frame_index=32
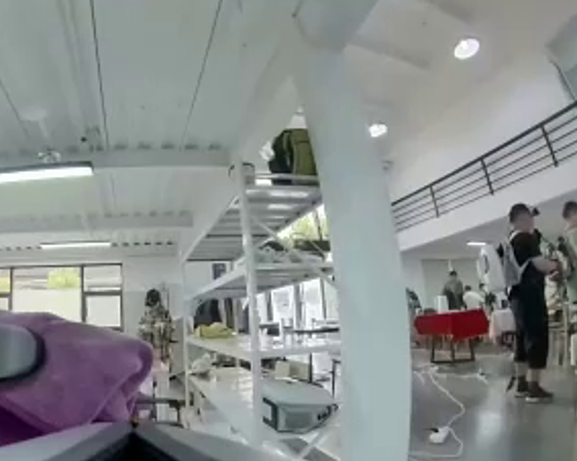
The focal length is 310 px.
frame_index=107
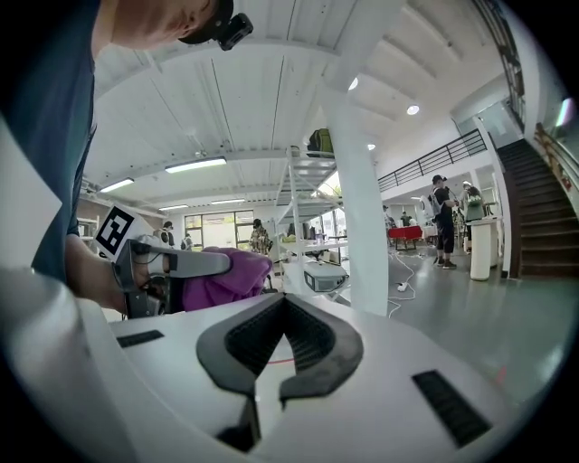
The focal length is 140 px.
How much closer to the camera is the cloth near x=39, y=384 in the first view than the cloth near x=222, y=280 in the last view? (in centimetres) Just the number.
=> 7
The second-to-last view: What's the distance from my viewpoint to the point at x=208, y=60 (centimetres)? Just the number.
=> 198
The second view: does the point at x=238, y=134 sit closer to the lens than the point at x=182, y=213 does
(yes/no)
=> yes
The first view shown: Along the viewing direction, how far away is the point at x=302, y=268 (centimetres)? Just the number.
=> 171
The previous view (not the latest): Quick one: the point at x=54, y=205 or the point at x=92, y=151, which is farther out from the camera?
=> point at x=54, y=205
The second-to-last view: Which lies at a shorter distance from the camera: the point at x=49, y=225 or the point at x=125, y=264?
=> point at x=49, y=225
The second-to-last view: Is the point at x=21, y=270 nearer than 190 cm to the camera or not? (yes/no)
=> no
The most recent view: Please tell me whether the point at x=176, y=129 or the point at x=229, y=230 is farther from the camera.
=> point at x=229, y=230
